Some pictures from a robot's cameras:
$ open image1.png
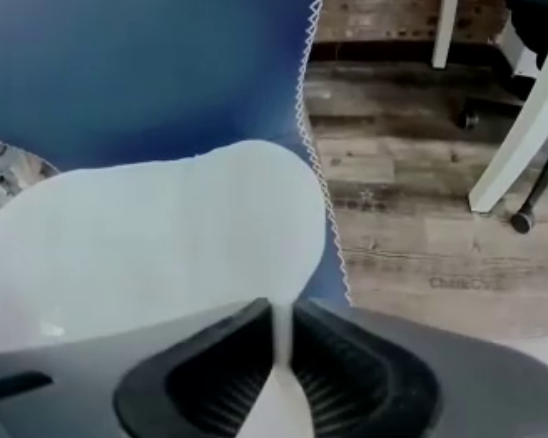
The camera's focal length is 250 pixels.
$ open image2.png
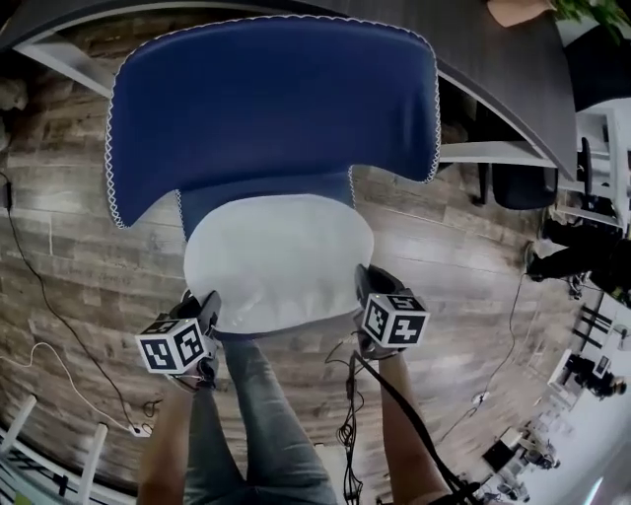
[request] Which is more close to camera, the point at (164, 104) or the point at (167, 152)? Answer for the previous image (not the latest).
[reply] The point at (164, 104) is nearer.
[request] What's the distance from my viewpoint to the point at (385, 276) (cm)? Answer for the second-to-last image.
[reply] I'd say 59.3 centimeters.
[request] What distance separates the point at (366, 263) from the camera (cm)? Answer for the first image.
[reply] 61.8 centimeters or so.
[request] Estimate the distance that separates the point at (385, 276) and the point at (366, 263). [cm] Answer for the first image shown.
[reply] Looks like 5.6 centimeters.
